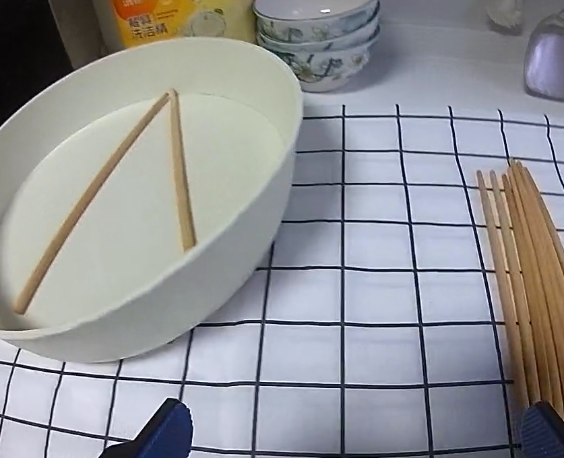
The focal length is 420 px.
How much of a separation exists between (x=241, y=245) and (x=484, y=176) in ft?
0.686

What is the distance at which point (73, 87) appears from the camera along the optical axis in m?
0.348

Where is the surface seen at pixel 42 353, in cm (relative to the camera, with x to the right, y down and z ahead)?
(-14.0, 6.4, 20.0)

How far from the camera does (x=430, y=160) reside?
1.046 ft

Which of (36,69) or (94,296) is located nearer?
(94,296)

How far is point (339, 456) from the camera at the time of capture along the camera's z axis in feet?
0.617

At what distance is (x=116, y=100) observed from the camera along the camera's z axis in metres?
0.375

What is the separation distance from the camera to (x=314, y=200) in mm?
302

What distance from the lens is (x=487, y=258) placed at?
25.4 centimetres

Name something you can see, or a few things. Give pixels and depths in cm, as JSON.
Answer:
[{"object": "white checked cloth", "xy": [358, 309], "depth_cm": 24.2}, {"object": "white oval basin", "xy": [236, 255], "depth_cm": 21.7}, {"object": "metal spatula", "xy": [563, 60], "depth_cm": 32.9}, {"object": "brush", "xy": [506, 6], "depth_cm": 36.5}]

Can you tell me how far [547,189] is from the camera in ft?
0.949

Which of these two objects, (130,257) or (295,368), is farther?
(130,257)

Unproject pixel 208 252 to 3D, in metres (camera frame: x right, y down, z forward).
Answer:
(-0.034, 0.010, 0.189)

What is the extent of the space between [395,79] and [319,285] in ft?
0.872

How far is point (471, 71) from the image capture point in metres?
0.414

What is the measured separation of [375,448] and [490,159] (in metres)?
0.249

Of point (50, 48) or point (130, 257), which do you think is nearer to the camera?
point (130, 257)

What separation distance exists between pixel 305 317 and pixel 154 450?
0.165 meters
